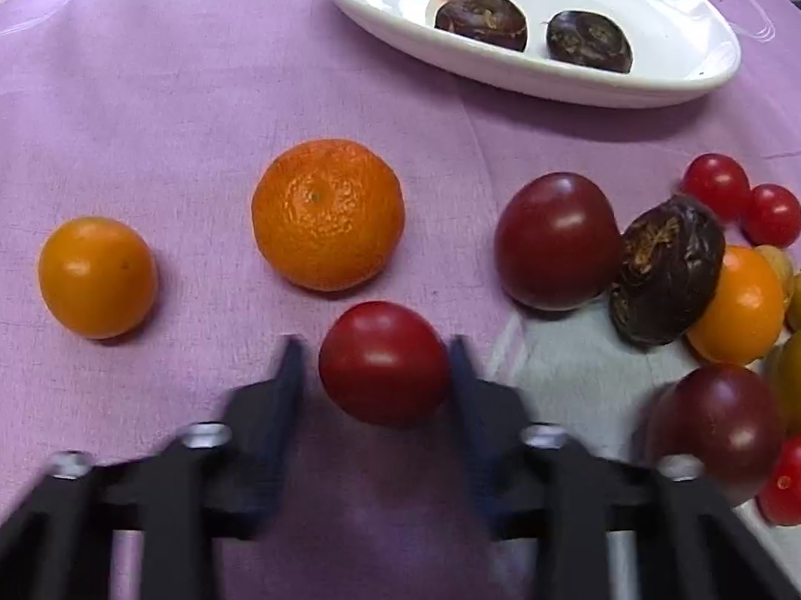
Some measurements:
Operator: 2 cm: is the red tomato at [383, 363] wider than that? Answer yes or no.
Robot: yes
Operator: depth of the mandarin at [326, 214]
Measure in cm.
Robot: 12.0 cm
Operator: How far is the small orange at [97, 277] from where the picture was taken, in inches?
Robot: 4.3 in
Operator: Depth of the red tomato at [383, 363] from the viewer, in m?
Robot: 0.100 m
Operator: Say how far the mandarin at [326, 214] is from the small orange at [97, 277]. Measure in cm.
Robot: 6.6 cm
